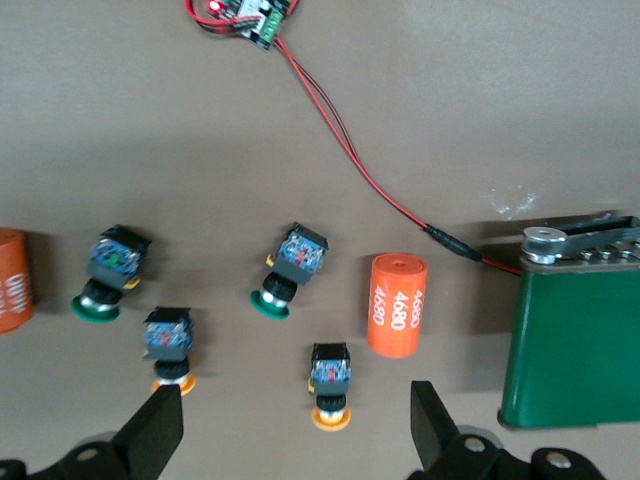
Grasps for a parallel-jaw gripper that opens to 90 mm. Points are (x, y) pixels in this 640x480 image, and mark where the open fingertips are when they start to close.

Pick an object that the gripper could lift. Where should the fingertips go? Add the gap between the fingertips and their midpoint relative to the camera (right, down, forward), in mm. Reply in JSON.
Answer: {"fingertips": [[141, 343], [204, 345]], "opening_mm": 59, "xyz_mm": [-142, 95, 366]}

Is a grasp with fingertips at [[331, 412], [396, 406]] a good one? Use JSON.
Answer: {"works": false, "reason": "finger_hits_object"}

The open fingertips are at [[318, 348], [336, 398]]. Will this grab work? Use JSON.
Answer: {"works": false, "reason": "finger_hits_object"}

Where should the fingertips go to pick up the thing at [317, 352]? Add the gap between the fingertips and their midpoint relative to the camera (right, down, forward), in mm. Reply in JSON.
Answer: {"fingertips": [[298, 380], [357, 378]], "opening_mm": 59, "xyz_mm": [5, 135, 385]}

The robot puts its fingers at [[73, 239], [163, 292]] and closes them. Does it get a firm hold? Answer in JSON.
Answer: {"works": true}

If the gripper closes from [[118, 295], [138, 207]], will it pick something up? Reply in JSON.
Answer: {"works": false, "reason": "finger_hits_object"}

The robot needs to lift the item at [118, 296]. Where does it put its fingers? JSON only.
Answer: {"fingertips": [[83, 257], [151, 288]]}

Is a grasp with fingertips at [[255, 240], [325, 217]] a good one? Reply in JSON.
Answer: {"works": false, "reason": "slips"}

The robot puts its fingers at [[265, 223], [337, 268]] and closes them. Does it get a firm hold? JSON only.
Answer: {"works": true}

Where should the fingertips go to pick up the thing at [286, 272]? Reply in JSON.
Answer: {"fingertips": [[269, 234], [329, 264]]}

